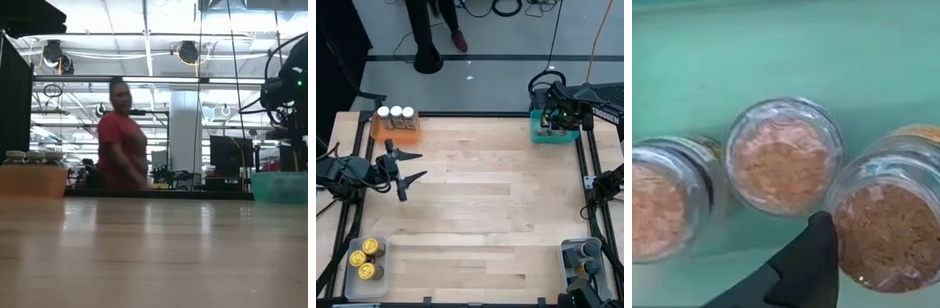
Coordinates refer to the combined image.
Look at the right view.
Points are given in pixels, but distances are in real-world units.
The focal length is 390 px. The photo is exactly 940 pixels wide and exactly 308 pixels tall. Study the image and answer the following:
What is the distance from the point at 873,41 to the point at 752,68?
5.4 cm

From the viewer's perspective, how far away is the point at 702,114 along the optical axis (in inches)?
7.10

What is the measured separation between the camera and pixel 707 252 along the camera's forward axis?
0.188 metres

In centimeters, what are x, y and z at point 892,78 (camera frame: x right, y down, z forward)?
(4.7, -3.4, 17.0)

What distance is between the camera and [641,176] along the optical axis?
0.411ft

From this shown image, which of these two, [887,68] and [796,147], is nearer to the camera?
[796,147]

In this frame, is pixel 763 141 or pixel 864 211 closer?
pixel 864 211

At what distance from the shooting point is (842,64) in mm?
172

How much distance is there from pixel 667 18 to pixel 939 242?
0.146m

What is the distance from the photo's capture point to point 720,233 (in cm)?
18.6

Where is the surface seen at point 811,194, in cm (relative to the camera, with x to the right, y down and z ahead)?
(0.8, 1.2, 12.0)

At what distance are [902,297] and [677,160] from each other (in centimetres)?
12.2

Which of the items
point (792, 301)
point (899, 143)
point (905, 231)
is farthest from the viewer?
point (899, 143)

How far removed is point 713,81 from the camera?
178 mm

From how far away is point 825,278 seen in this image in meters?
0.081

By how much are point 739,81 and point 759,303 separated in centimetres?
13.0

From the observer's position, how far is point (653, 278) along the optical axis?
192mm
